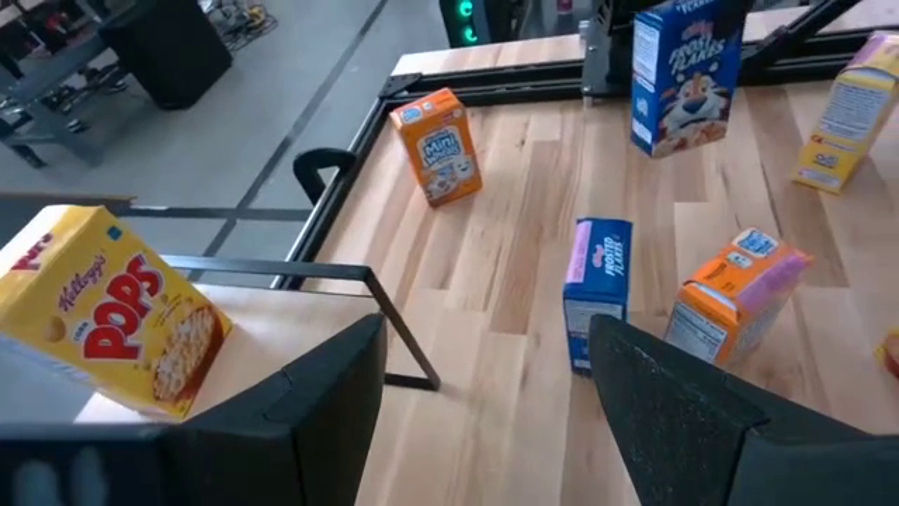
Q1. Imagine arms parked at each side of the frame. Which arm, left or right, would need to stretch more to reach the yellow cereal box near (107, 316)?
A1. Right

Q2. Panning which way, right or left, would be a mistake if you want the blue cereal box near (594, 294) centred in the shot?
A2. Left

